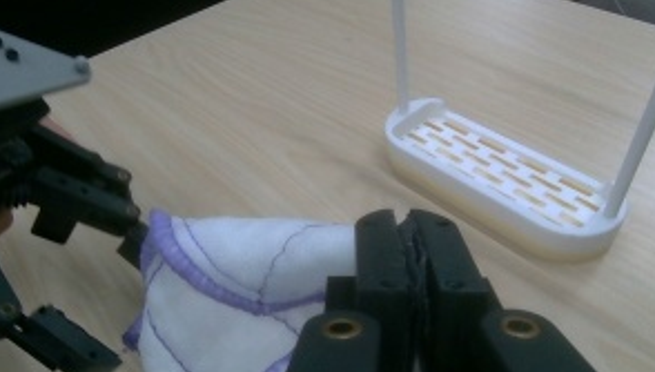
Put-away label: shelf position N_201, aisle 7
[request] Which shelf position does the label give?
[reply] The label gives shelf position N_201.
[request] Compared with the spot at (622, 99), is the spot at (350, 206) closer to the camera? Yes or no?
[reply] yes
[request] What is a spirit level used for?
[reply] It is used to check whether a surface is level or upright.
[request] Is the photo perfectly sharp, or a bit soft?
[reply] A bit soft and grainy
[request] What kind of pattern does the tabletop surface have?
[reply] Light wood grain
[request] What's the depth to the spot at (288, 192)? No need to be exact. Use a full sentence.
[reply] The range from the camera to the spot at (288, 192) is 34 cm.
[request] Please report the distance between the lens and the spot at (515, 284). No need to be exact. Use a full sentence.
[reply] The spot at (515, 284) lies at roughly 26 cm from the camera.
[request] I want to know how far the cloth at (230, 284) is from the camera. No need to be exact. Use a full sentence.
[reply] The scene depth at the cloth at (230, 284) is 17 cm.
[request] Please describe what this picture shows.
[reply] Black gripper parts are near a white cloth with purple edging on a light wooden table, with a white slotted rack standing behind it.
